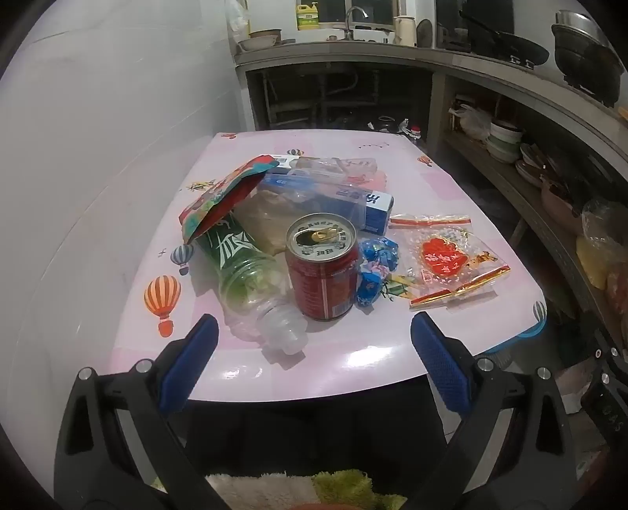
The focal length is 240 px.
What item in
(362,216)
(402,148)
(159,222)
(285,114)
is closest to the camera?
(362,216)

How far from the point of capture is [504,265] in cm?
20.5

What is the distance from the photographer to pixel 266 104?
1329 millimetres

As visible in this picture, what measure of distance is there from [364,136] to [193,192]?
0.421 metres

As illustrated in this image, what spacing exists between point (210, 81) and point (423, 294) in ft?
2.816

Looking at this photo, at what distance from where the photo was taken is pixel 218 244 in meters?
0.228

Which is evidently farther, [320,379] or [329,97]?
[329,97]

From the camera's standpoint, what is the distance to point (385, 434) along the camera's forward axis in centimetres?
17.5

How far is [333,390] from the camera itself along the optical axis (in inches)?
7.05

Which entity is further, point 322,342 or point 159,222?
point 159,222

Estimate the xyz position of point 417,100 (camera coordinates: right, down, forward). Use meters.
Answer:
(0.632, -0.926, 1.186)

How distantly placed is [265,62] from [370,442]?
1.294 metres

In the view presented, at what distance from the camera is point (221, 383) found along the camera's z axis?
0.185 m

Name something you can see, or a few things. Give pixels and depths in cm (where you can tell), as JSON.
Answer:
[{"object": "green-labelled plastic bottle", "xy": [243, 271], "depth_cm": 20.2}, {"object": "red can", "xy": [324, 271], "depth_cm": 17.5}, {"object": "red snack pouch", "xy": [224, 196], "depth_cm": 21.4}, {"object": "clear red-and-gold bag", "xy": [448, 259]}, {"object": "pink table", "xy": [353, 361], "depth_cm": 19.7}, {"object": "blue-white box", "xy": [353, 200], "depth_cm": 28.3}]

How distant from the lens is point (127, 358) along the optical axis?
19.3cm

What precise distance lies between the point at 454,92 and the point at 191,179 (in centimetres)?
108.7

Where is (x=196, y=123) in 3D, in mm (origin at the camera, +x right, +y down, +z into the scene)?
(-336, -356, 554)

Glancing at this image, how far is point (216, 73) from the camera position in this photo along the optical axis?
0.656 metres
